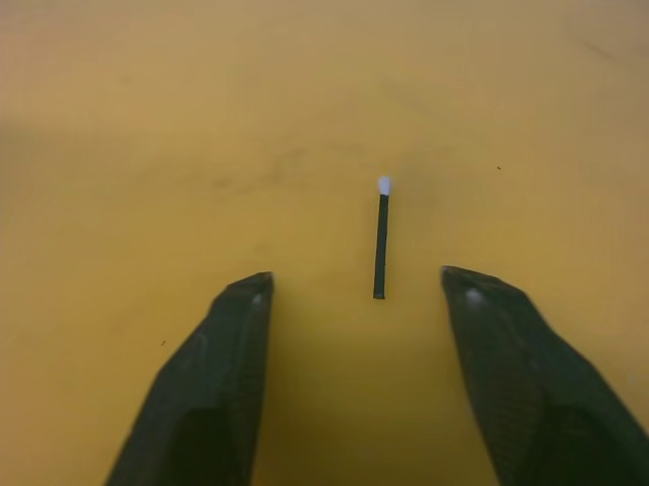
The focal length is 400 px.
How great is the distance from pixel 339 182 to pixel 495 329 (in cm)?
6.9

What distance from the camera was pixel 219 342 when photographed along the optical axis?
6.8 cm

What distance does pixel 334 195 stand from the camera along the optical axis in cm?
12.2

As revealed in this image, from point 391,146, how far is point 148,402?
0.336ft

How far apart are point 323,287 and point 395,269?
0.78 inches

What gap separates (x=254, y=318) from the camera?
0.076m

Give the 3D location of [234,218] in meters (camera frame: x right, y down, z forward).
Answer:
(-0.027, -0.007, 0.121)

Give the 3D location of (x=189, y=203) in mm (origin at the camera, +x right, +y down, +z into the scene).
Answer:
(-42, -12, 124)

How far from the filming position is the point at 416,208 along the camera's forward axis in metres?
0.118

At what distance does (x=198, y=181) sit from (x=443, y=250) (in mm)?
79

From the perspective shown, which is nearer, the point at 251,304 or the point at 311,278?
the point at 251,304

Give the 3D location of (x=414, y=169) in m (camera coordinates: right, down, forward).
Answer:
(0.028, -0.022, 0.126)

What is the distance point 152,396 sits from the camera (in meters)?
0.062

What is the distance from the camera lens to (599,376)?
0.063 metres

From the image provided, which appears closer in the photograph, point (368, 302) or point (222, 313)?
point (222, 313)

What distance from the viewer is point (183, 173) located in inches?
5.13

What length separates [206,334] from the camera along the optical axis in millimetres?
70

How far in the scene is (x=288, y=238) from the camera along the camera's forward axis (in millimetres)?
115

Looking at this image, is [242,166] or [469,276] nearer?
[469,276]

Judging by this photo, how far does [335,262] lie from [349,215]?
17mm

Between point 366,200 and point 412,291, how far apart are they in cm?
3.2
